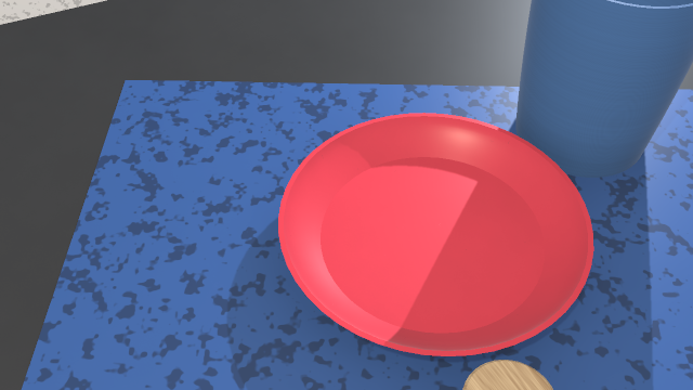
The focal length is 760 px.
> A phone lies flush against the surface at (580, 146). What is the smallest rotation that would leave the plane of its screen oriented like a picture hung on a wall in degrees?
5
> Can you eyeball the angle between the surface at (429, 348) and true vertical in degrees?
49
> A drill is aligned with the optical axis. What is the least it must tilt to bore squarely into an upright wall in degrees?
48
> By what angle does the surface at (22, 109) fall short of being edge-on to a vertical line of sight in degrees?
90
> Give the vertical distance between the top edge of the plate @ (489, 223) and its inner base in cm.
1.5
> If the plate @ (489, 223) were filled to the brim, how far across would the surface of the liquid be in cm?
15.6
